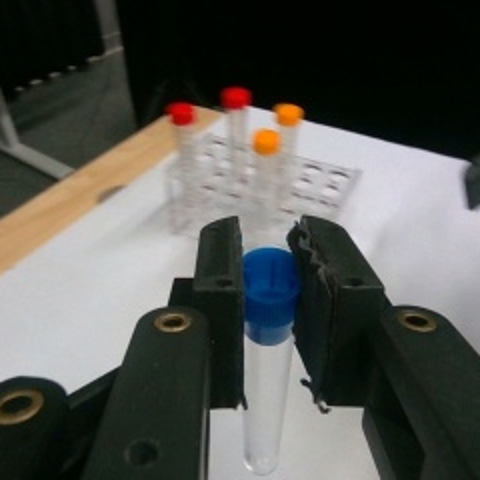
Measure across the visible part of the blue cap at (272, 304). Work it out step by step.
Real size ≈ 2.1 cm
Edges: (272, 249), (272, 343)
Size in the image = 343 − 249 = 94 px
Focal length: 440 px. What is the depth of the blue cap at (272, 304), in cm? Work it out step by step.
Depth = focal length × real size ÷ size in the image = 440 × 2.1 ÷ 94 = 9.8 cm
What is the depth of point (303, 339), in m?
0.092
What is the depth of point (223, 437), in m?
0.278
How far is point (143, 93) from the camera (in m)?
1.551
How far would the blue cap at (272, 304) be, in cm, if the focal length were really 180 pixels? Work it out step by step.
Depth = focal length × real size ÷ size in the image = 180 × 2.1 ÷ 94 = 4.0 cm
